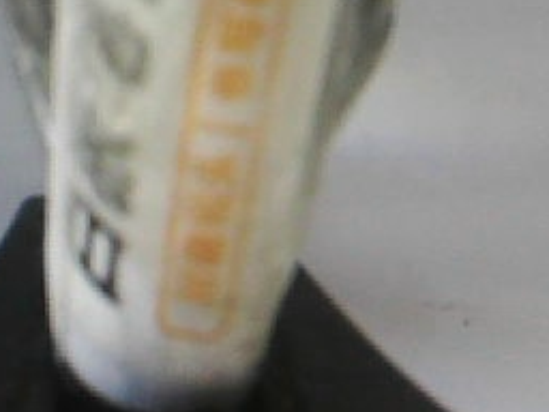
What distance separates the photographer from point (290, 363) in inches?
3.56

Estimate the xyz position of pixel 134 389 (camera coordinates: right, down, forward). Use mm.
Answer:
(-11, 14, 85)

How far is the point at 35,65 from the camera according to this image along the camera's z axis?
0.085 metres

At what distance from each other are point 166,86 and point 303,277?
0.044 m

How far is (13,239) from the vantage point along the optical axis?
10.8cm

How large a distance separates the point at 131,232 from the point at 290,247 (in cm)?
1.6

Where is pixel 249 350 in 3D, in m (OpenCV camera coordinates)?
(-0.002, 0.011, 0.088)

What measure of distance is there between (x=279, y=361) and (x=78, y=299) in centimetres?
1.8

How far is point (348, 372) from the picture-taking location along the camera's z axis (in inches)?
3.54

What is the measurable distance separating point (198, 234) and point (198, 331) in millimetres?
11

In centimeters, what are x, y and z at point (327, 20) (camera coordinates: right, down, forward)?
(0.4, -1.2, 7.0)

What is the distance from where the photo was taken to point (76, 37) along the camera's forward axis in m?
0.071

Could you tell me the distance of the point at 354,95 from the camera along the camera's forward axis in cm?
8.7

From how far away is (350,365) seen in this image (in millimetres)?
91

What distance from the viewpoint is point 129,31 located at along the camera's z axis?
0.067m

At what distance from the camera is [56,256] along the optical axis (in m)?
0.084

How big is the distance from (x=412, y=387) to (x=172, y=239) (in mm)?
27
